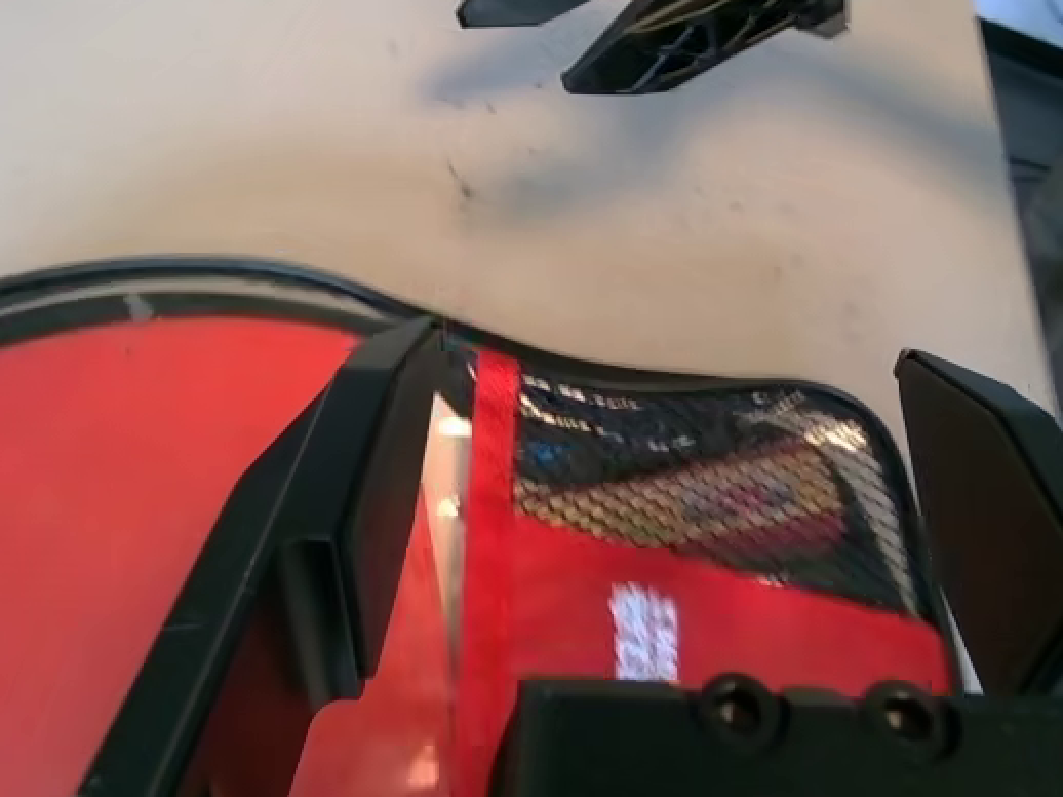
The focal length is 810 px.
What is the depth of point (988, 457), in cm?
9.9
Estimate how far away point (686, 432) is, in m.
0.228
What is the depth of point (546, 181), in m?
0.312
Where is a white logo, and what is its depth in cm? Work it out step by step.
Location: (637, 617)
Edges: (614, 631), (678, 631)
Span in the image = 678 - 614 = 64 px
Real span: about 1.5 cm
Distance from the camera = focal length * real span / span in the image = 810 * 1.5 / 64 = 19.0 cm
